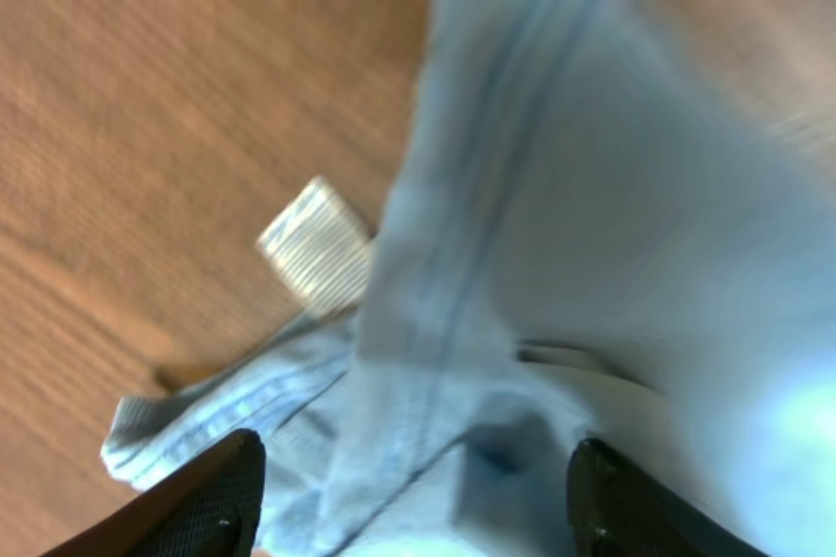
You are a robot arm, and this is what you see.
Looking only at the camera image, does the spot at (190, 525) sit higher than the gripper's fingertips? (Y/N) N
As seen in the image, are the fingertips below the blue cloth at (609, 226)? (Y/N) Y
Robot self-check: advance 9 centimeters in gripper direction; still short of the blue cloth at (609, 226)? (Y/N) N
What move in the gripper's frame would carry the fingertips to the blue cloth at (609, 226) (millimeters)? 44 millimeters to the right / 33 millimeters up / 37 millimeters forward
